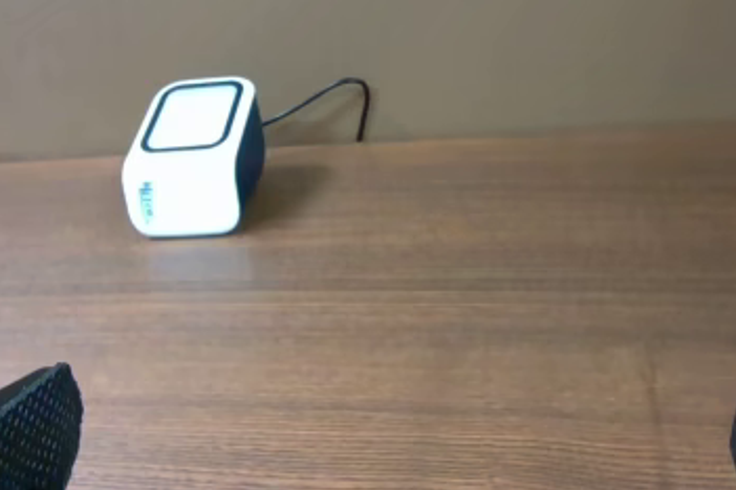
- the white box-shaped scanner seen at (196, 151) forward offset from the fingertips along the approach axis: 39 cm
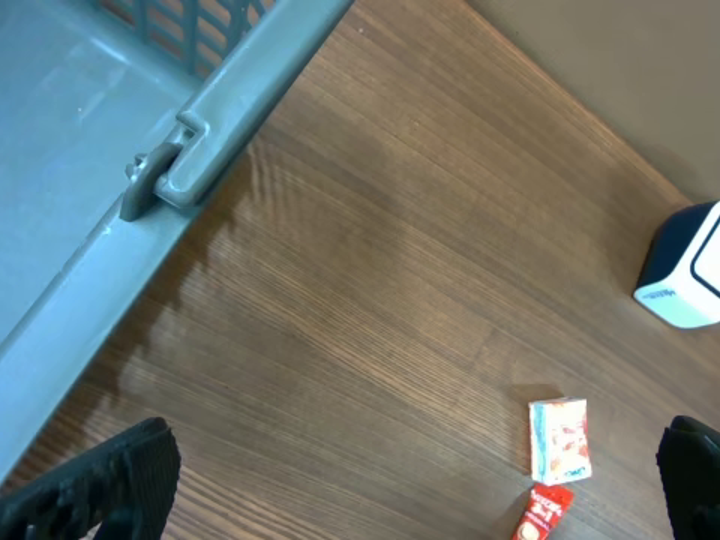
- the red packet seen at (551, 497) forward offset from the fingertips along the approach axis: 24 cm
